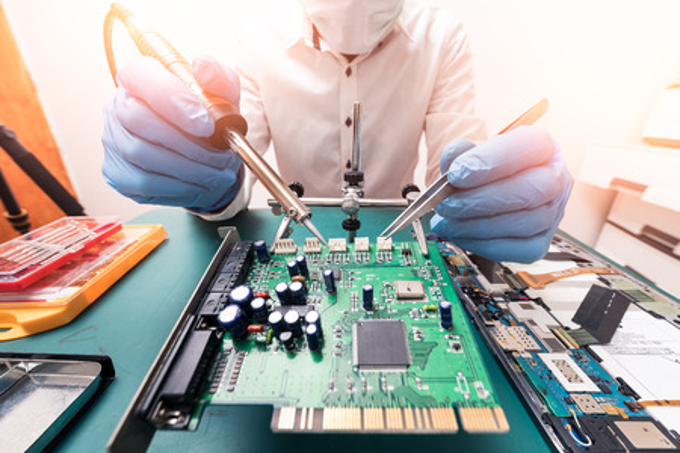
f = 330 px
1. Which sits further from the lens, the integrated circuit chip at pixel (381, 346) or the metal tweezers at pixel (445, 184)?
metal tweezers
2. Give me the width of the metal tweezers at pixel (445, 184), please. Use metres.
0.010
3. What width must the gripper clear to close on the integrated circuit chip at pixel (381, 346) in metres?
0.024
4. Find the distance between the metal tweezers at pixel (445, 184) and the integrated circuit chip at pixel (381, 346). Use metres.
0.103
